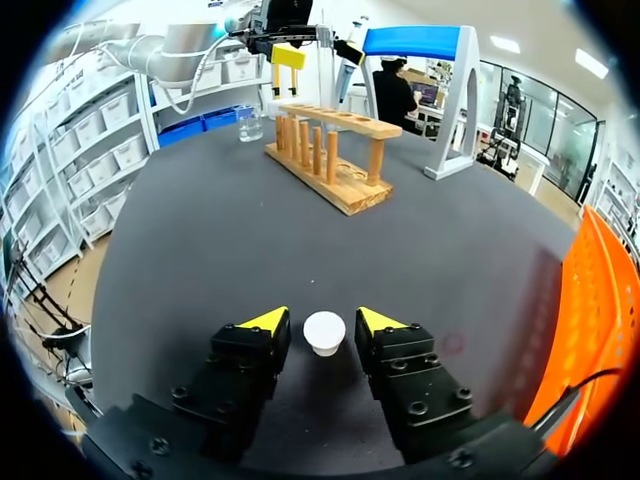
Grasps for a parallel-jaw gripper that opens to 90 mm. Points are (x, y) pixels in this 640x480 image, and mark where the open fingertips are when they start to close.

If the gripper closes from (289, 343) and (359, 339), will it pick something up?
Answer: Yes

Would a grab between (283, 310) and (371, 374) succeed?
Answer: Yes

